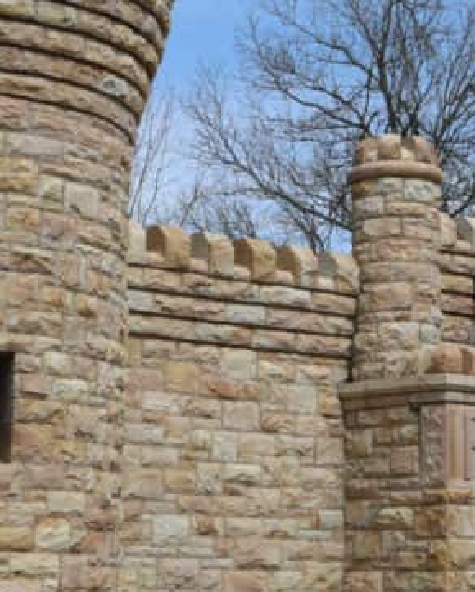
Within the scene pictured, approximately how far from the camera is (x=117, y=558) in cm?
1328

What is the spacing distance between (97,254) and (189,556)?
3.04m

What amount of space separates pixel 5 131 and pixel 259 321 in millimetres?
3678

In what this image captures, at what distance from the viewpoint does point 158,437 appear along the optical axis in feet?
48.4

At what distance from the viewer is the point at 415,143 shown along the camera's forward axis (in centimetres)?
1613

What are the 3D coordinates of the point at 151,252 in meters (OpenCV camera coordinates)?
(-0.69, -0.35, 14.81)

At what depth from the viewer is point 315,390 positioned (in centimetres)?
1589

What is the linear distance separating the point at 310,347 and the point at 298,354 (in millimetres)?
139

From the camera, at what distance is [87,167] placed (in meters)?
13.1

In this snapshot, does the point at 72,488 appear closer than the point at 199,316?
Yes

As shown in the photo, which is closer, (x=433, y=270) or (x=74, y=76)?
(x=74, y=76)

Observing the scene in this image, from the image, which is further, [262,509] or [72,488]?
[262,509]

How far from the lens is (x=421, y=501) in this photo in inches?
598

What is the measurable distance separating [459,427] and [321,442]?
1.33 meters

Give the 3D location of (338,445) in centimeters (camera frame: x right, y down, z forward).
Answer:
(88, 131, 1595)

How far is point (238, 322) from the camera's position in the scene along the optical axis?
50.5 ft

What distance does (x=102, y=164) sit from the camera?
1322cm

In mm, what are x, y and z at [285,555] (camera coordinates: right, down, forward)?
(410, 2188, 15497)

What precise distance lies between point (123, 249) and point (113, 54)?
1448 mm

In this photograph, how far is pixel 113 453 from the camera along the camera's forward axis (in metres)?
13.3

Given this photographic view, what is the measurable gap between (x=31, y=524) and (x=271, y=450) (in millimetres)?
3595
